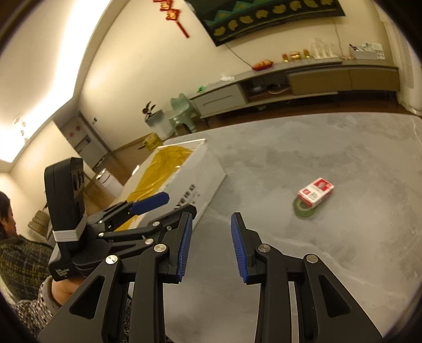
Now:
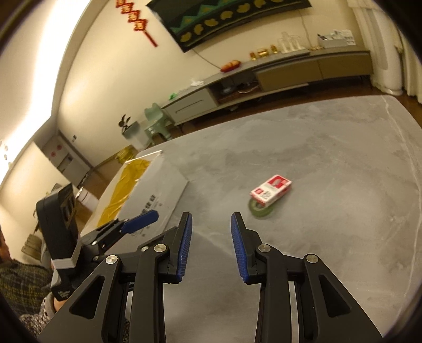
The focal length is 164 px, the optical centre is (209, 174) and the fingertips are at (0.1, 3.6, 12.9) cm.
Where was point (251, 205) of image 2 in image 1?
[296, 205]
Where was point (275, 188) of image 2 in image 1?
[321, 190]
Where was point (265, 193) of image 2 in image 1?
[312, 194]
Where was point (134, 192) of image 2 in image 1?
[175, 179]
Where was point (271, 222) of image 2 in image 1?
[314, 223]
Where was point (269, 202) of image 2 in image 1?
[315, 203]
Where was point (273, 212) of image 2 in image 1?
[316, 213]
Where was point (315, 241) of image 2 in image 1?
[352, 244]
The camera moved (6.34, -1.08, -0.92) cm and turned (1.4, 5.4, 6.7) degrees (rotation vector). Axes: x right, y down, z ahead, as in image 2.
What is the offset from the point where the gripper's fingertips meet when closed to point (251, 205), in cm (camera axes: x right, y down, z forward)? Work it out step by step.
Match in image 1: (296, 205)
Lens distortion: too large to triangulate
Estimated depth ~ 29.1 cm
Right of the camera ~ 7.9 cm
Down from the camera ~ 5.7 cm
Offset = (right, down, depth) - fingertips = (7.9, 5.7, 29.1) - (0.1, 3.6, 12.9) = (7.8, 2.1, 16.2) cm
Would the fingertips close on that exact spot? no
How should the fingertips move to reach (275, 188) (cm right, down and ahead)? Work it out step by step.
Match in image 1: (321, 190)
Lens distortion: too large to triangulate
Estimated depth ~ 27.1 cm
Right of the camera ~ 11.7 cm
Down from the camera ~ 2.4 cm
Offset = (right, down, depth) - fingertips = (11.7, 2.4, 27.1) - (0.1, 3.6, 12.9) = (11.6, -1.2, 14.2) cm
Would the fingertips close on that exact spot? no
